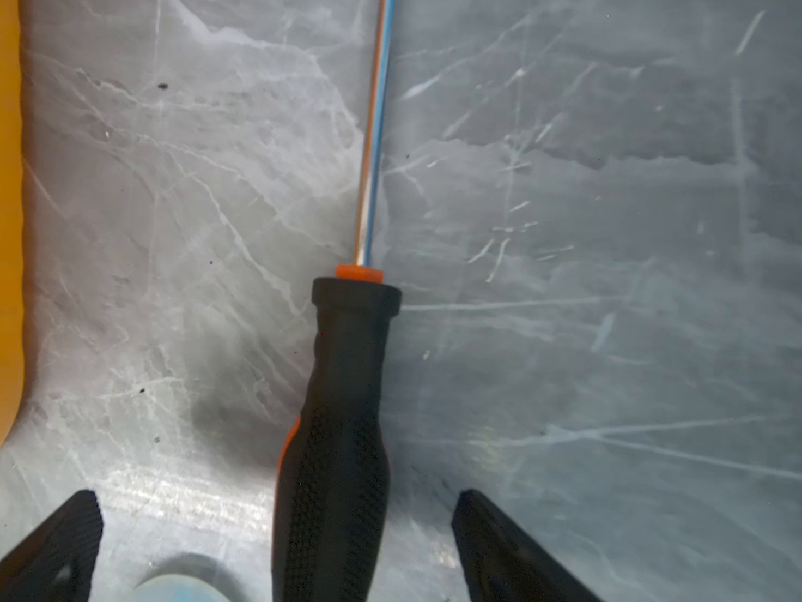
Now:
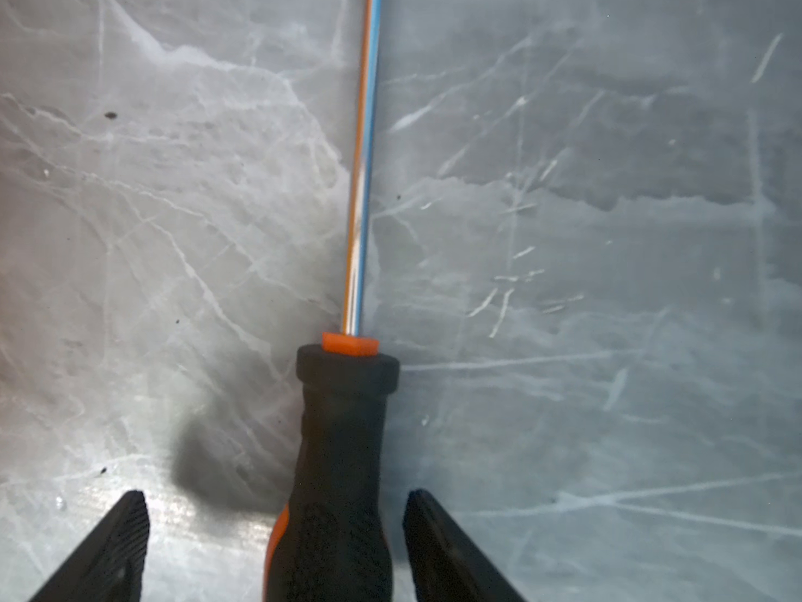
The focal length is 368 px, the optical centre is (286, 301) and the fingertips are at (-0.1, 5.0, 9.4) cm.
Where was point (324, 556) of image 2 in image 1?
[329, 446]
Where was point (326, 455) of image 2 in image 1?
[333, 366]
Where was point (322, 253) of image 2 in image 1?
[339, 204]
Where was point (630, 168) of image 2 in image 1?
[619, 131]
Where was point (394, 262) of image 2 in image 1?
[402, 213]
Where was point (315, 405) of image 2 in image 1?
[326, 326]
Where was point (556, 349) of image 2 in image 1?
[547, 294]
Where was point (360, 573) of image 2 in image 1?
[360, 463]
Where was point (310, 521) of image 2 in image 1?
[318, 419]
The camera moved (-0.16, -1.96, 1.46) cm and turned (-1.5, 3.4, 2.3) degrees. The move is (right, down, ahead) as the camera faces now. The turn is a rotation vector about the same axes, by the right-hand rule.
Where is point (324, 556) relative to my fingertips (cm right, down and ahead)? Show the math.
In image 1: (329, 446)
Lens distortion: small
Without the rotation = (329, 446) rotated by (1.5, -3.4, -2.3) degrees = (312, 433)
Disparity in y = 433 - 556 = -123 px
Pixels from centre = 433 - 301 = 132 px
Depth = (focal length · move down - pixels from centre · move ahead) / disparity = (368 · (-1.96) - 132 · 1.46) / (-123) = (-721.28 - 192.72) / (-123) = -914 / (-123) = 7.4 cm
Right of the camera ≈ 0.8 cm
Down from the camera ≈ 4.8 cm
Offset = (right, down, depth) - fingertips = (0.8, 4.8, 7.4) - (-0.1, 5.0, 9.4) = (0.9, -0.2, -2.0) cm
Between the fingers? maybe
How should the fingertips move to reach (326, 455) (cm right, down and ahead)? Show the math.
In image 1: (333, 366)
Lens distortion: small
Without the rotation = (333, 366) rotated by (1.5, -3.4, -2.3) degrees = (313, 354)
Disparity in y = 354 - 455 = -101 px
Pixels from centre = 354 - 301 = 53 px
Depth = (focal length · move down - pixels from centre · move ahead) / disparity = (368 · (-1.96) - 53 · 1.46) / (-101) = (-721.28 - 77.38) / (-101) = -798.66 / (-101) = 7.9 cm
Right of the camera ≈ 0.9 cm
Down from the camera ≈ 3.1 cm
Offset = (right, down, depth) - fingertips = (0.9, 3.1, 7.9) - (-0.1, 5.0, 9.4) = (1.0, -1.9, -1.5) cm
Between the fingers? no
